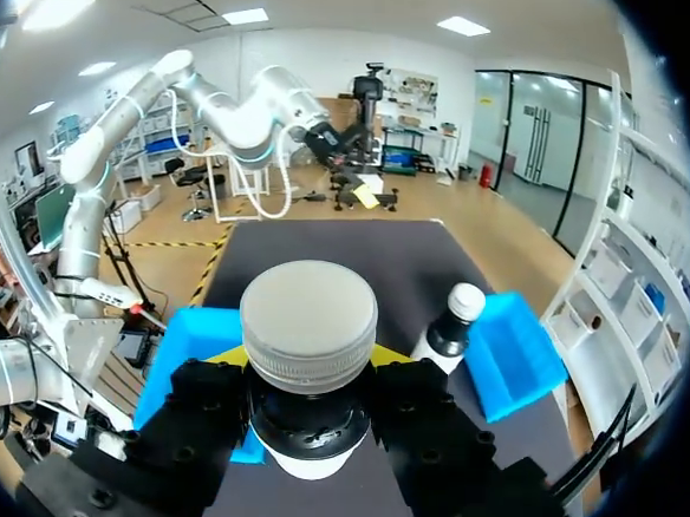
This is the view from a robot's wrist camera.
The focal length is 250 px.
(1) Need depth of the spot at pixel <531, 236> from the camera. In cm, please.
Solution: 257
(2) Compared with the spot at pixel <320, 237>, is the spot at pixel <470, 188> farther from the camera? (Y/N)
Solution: Y
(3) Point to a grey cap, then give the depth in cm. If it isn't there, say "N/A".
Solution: <310, 320>, 7 cm
